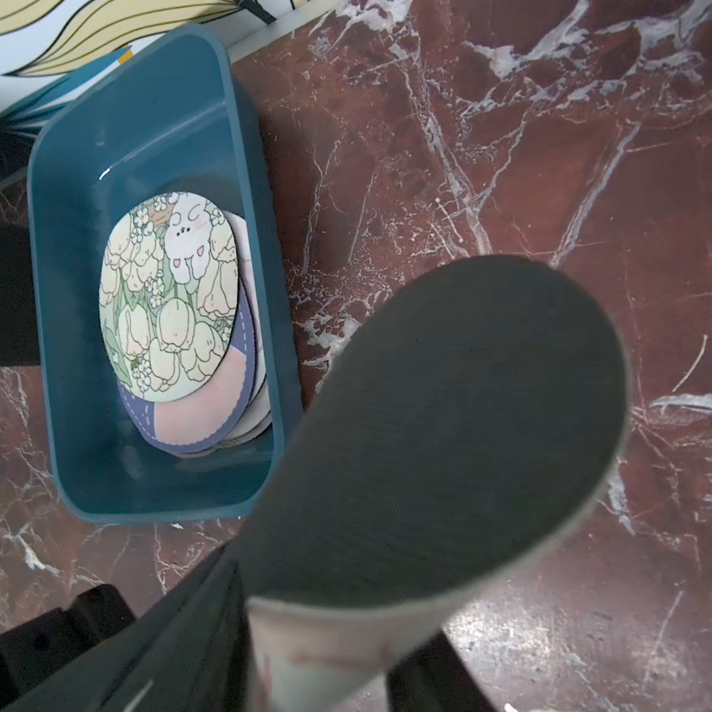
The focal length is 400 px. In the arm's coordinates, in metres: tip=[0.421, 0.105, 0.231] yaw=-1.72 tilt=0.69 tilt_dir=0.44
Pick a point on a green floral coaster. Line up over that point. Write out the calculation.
Green floral coaster: at (168, 283)
Going straight down, the gripper lands at: (312, 578)
Gap right in the picture ≈ -0.222 m
Gap up in the picture ≈ 0.129 m
Picture right, in the arm's axes = (cos(yaw), sin(yaw)) = (cos(-1.72), sin(-1.72)) = (-0.149, -0.989)
Picture up, in the arm's axes = (-sin(yaw), cos(yaw)) = (0.989, -0.149)
Move = gap right × picture right + gap up × picture up = -0.222 × (-0.149, -0.989) + 0.129 × (0.989, -0.149) = (0.161, 0.200) m
New position = tip + move = (0.421, 0.105) + (0.161, 0.200) = (0.582, 0.305) m
Distance to move = √(0.161² + 0.200²) = 0.257 m
Lined up before the move (within 0.02 m)? 0.257 ≥ 0.02, so no
